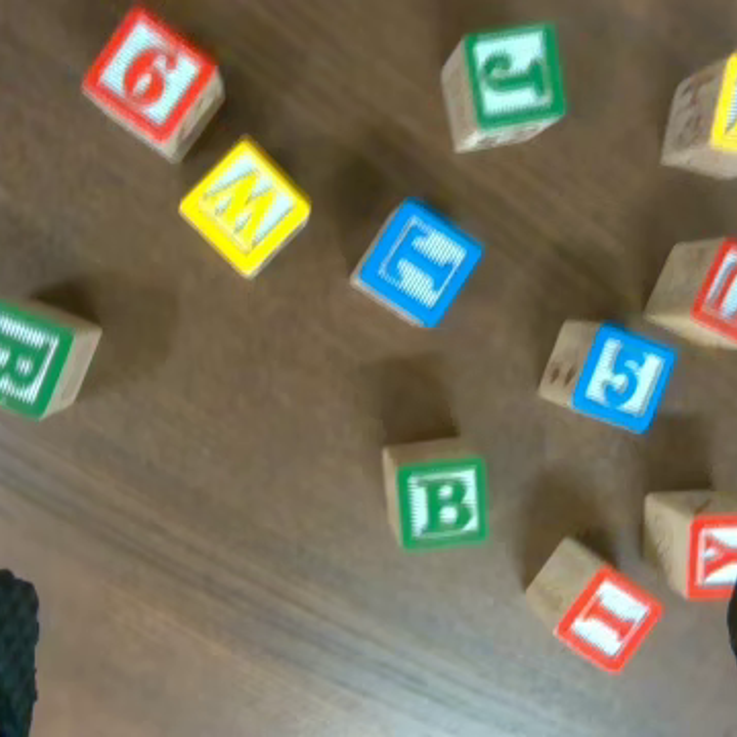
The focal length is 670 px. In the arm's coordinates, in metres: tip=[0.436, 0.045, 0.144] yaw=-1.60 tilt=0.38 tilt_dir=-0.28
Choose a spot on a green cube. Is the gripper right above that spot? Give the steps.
Green cube: at (432, 469)
Spot straight below the gripper: (319, 425)
Error right in the picture: about 0.036 m
Error up in the picture: about -0.010 m
Picture right, in the arm's axes = (cos(yaw), sin(yaw)) = (cos(-1.60), sin(-1.60)) = (-0.029, -1.000)
Picture up, in the arm's axes = (-sin(yaw), cos(yaw)) = (1.000, -0.029)
Move = error right * picture right + error up * picture up = 0.036 * (-0.029, -1.000) + (-0.010) * (1.000, -0.029) = (-0.011, -0.036) m
Goal = tip + move = (0.436, 0.045) + (-0.011, -0.036) = (0.425, 0.009) m
Distance to move = sqrt((-0.011)^2 + (-0.036)^2) = 0.038 m
Lined up (within 0.02 m)? 0.038 >= 0.02, so no
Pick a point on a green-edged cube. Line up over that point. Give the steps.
Green-edged cube: at (23, 365)
Spot straight below the gripper: (319, 425)
Error right in the picture: about -0.093 m
Error up in the picture: about 0.024 m
Picture right, in the arm's axes = (cos(yaw), sin(yaw)) = (cos(-1.60), sin(-1.60)) = (-0.029, -1.000)
Picture up, in the arm's axes = (-sin(yaw), cos(yaw)) = (1.000, -0.029)
Move = error right * picture right + error up * picture up = -0.093 * (-0.029, -1.000) + 0.024 * (1.000, -0.029) = (0.027, 0.092) m
Goal = tip + move = (0.436, 0.045) + (0.027, 0.092) = (0.463, 0.137) m
Distance to move = sqrt(0.027^2 + 0.092^2) = 0.096 m
Lined up before moving (within 0.02 m)? 0.096 >= 0.02, so no
